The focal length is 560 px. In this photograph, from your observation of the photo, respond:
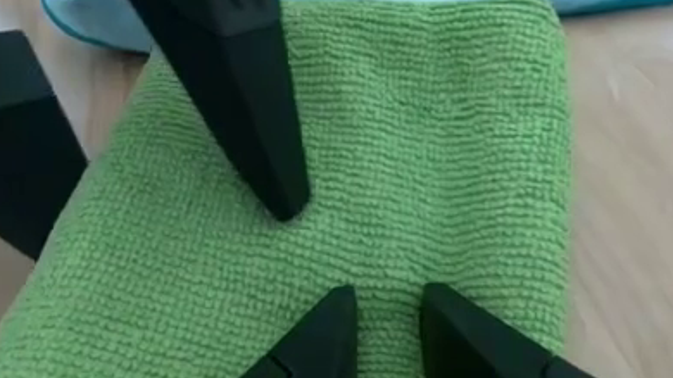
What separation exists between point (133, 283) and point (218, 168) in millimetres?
32

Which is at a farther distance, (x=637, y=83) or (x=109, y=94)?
(x=109, y=94)

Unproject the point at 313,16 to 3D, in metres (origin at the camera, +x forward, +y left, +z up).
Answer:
(0.140, 0.006, 0.042)

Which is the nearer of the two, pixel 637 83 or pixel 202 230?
pixel 202 230

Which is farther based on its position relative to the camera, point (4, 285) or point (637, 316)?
point (4, 285)

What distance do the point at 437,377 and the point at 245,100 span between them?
0.060 m

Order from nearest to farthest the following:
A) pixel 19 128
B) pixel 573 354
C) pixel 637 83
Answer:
pixel 573 354, pixel 19 128, pixel 637 83

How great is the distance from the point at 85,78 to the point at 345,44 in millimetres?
100

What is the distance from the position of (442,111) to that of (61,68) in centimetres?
13.7

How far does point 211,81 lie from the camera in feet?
0.344

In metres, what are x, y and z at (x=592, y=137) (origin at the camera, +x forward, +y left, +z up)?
(0.137, -0.063, 0.013)

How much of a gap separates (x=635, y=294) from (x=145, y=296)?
0.099 metres

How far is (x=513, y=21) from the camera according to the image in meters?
0.139

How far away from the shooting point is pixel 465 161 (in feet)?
0.423

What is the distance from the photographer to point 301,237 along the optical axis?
121 millimetres

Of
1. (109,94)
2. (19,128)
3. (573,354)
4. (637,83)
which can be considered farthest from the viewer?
(109,94)

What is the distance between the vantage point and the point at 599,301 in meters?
0.110

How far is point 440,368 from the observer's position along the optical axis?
9.0 cm

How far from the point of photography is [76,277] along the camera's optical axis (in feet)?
0.377

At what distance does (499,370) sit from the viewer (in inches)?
2.73

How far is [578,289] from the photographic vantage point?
11.2 centimetres

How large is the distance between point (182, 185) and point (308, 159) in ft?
0.098

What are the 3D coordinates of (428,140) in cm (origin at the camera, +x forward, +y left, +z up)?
(13.4, -2.2, 1.1)
